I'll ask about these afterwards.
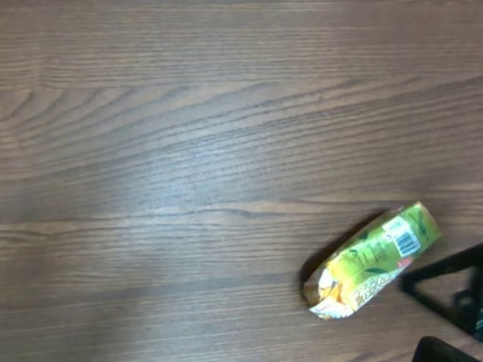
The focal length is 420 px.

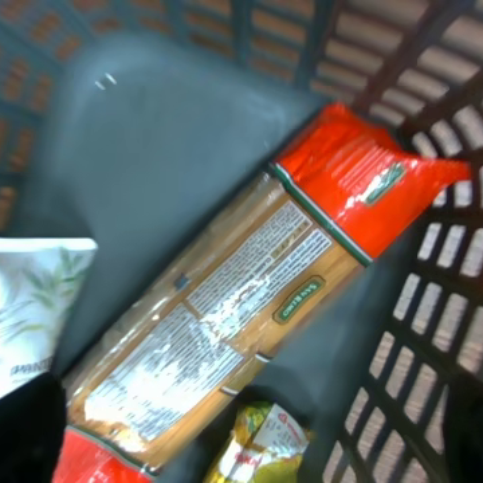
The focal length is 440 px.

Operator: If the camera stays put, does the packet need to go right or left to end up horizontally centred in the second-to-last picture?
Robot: left
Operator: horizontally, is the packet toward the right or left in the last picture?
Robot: right
